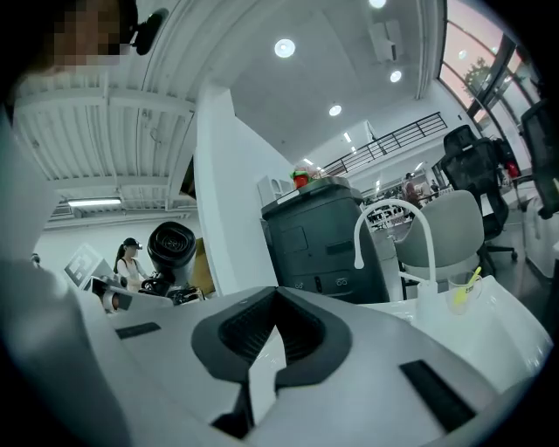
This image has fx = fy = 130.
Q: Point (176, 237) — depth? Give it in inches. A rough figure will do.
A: around 6 inches
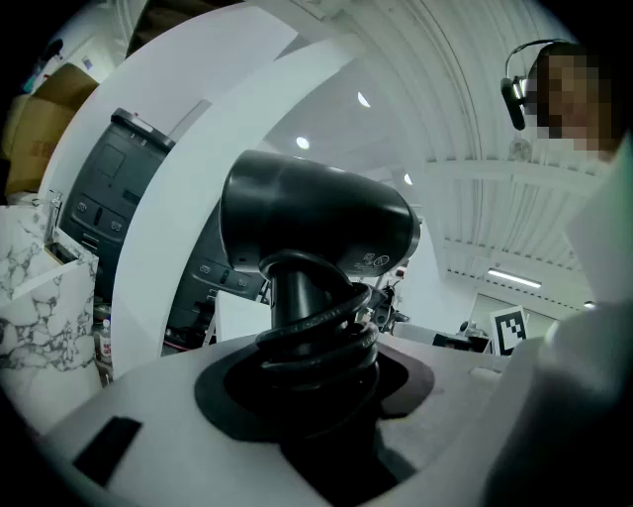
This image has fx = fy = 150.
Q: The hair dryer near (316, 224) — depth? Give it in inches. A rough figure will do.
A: around 3 inches
